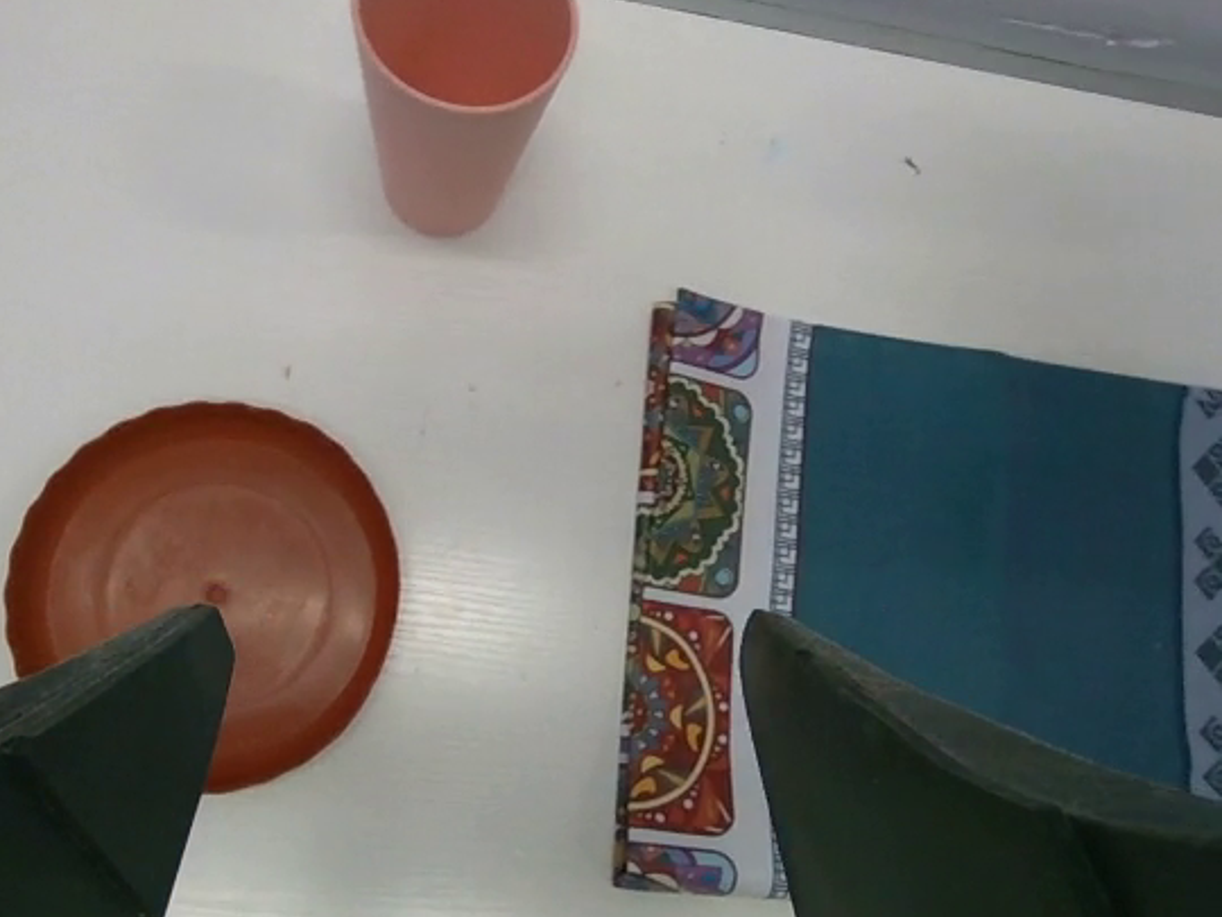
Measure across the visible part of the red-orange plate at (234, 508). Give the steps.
Real size ≈ 17.0 cm
Edges: (50, 480), (375, 677)
Apparent size = sqrt((375 - 50)^2 + (677 - 480)^2) = 380 px
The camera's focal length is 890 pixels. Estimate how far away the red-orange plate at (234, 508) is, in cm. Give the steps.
Distance from the camera = focal length * real size / apparent size = 890 * 17.0 / 380 = 39.8 cm
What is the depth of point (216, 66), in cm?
45.1
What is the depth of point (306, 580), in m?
0.41
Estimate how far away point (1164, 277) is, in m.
0.51
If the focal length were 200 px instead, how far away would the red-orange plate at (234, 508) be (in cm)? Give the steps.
Distance from the camera = focal length * real size / apparent size = 200 * 17.0 / 380 = 8.9 cm
